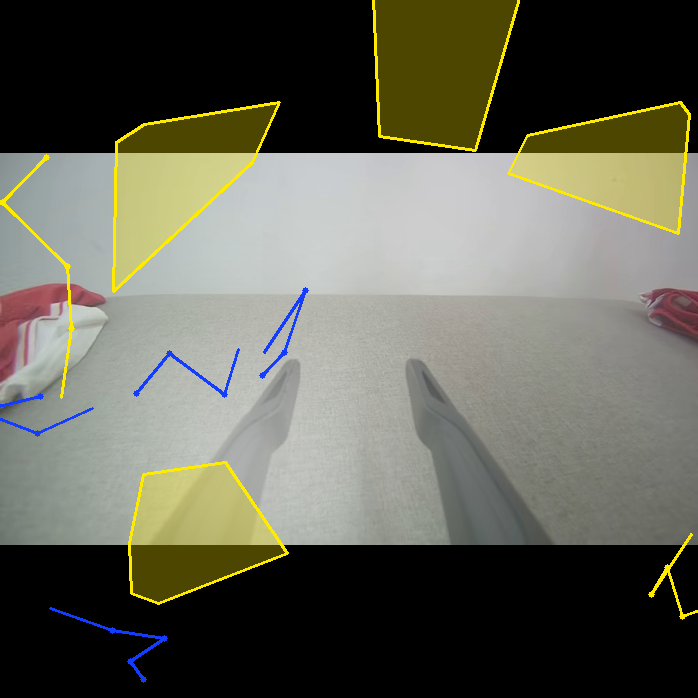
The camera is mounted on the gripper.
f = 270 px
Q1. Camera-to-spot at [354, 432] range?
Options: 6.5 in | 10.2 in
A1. 6.5 in

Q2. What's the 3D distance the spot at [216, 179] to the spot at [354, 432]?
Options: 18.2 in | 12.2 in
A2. 18.2 in

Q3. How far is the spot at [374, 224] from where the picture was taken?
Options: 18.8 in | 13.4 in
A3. 18.8 in

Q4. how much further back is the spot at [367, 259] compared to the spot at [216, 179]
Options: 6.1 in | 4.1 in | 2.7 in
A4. 4.1 in

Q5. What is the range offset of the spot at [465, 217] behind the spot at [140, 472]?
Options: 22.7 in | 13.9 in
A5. 13.9 in

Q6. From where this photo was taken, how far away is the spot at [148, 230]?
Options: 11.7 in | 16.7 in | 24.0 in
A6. 16.7 in

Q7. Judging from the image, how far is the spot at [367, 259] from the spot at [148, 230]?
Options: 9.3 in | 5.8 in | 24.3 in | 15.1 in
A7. 15.1 in

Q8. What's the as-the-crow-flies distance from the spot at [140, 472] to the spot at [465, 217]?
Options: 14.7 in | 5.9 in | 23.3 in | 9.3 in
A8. 23.3 in

